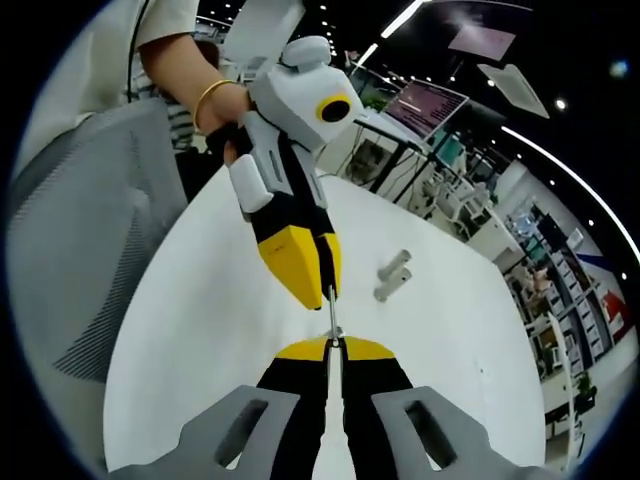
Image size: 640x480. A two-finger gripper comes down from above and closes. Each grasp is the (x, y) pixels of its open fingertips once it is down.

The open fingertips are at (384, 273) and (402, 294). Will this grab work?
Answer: Yes

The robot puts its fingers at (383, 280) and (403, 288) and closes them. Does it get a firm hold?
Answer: Yes

